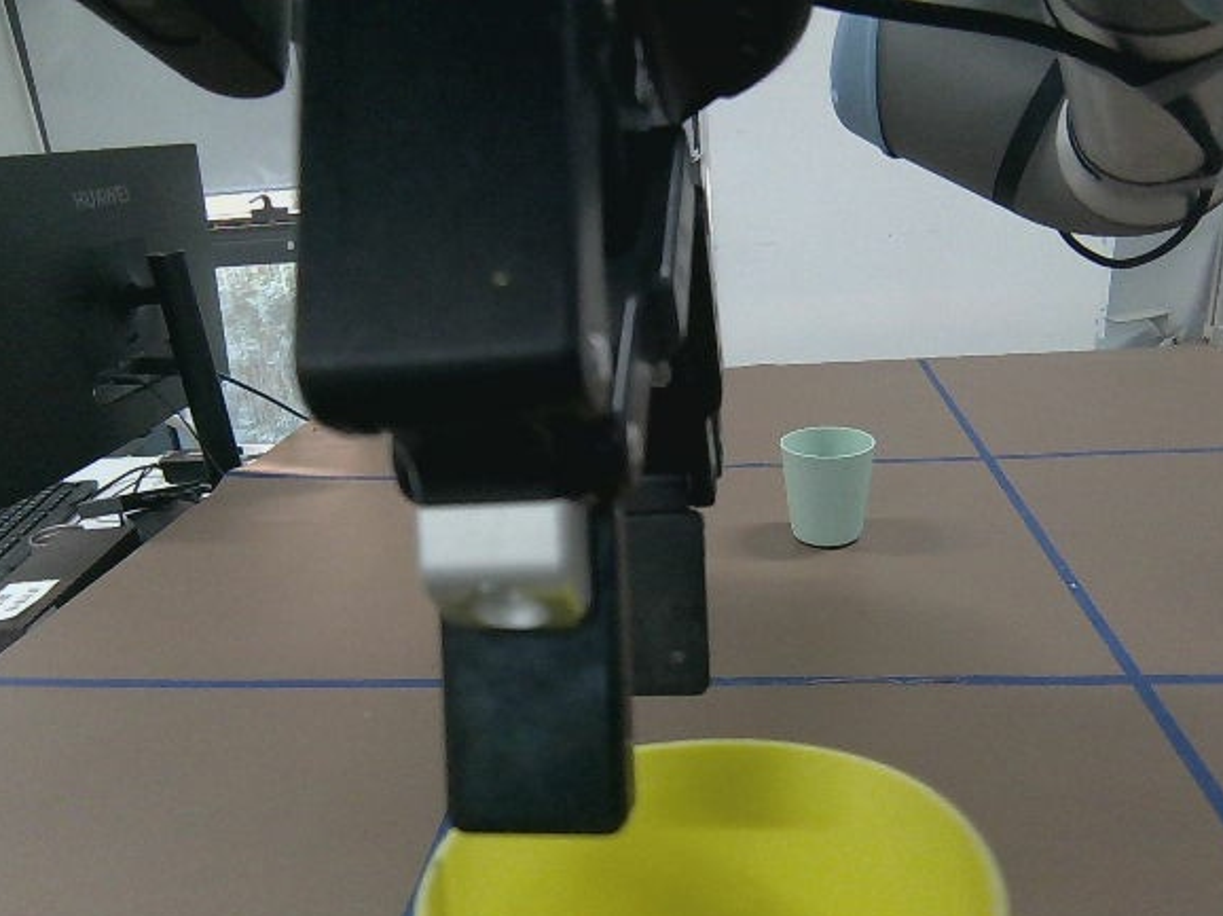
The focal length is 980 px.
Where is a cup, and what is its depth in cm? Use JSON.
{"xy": [830, 462], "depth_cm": 77.7}
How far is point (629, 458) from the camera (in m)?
0.110
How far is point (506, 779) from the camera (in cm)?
11.5
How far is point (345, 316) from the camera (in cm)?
9.0
